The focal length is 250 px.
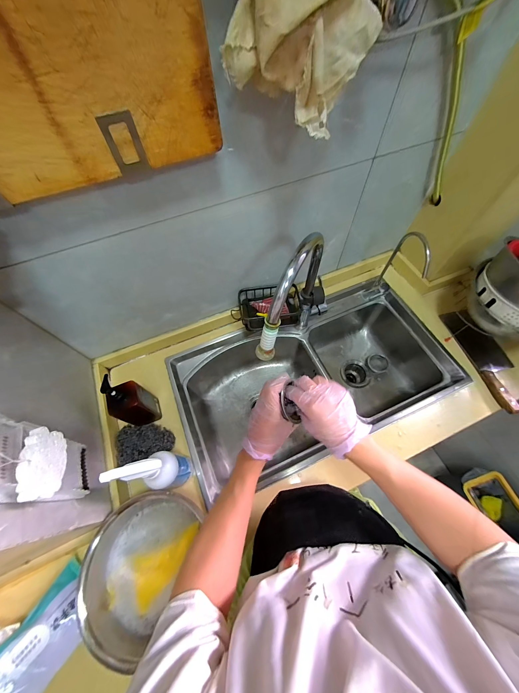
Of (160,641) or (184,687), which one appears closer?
(184,687)

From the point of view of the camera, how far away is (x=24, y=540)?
1.093 ft

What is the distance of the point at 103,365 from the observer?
27.49 inches

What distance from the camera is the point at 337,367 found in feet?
2.988

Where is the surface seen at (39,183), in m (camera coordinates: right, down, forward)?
(-0.277, -0.205, 0.314)

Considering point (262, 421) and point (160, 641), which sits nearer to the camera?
point (160, 641)

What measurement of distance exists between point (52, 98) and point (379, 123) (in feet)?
1.742

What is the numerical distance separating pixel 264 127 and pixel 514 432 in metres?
1.158

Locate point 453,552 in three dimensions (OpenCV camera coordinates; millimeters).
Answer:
(239, 254, 307)

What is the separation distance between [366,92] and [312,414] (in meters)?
0.555

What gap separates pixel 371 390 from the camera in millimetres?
873

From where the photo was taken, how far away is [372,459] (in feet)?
1.154

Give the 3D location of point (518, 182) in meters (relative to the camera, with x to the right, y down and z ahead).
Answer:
(0.570, -0.359, 0.547)

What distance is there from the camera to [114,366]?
71.5cm

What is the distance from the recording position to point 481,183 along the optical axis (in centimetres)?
59.4

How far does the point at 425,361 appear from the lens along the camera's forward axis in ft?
2.497

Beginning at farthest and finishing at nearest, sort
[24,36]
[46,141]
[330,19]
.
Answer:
[46,141]
[330,19]
[24,36]

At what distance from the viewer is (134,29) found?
256 mm

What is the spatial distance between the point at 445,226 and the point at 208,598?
0.963 m

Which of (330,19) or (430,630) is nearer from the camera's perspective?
(430,630)

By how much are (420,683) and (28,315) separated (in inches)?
29.09

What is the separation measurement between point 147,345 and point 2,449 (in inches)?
16.42

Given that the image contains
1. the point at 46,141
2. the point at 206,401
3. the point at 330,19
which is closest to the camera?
the point at 330,19
